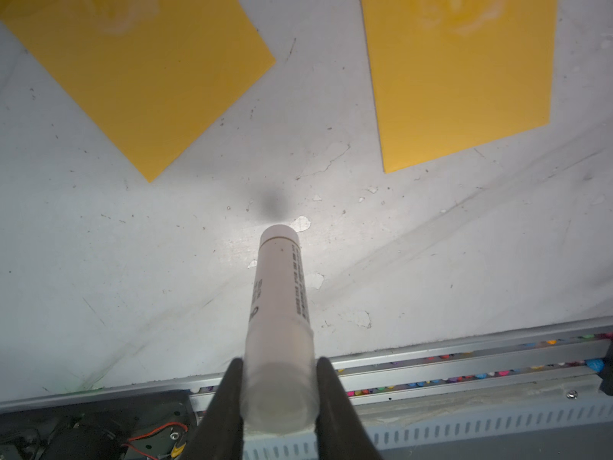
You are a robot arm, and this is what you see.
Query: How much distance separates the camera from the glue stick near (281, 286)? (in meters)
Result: 0.110
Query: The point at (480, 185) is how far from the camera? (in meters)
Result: 0.200
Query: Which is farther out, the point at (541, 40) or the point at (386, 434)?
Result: point at (386, 434)
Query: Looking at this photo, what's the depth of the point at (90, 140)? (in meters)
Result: 0.153
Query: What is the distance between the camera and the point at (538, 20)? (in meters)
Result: 0.166
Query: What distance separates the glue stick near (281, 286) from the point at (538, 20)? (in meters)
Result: 0.210
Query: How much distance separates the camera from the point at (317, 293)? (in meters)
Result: 0.216
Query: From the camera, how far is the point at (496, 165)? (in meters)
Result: 0.196
